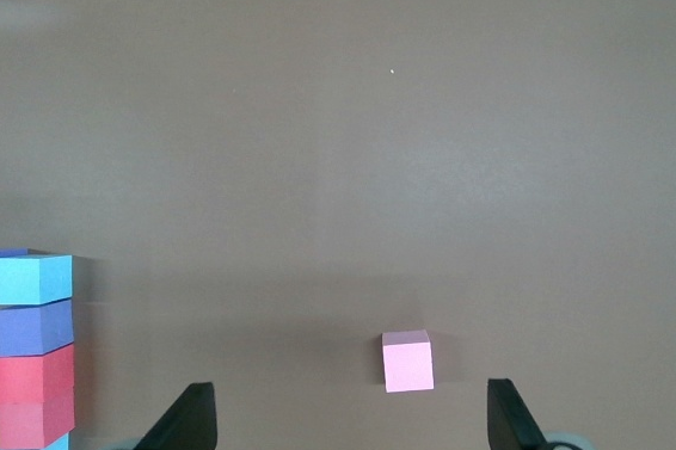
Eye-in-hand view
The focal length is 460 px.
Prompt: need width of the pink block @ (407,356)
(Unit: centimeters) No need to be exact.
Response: 6 centimetres

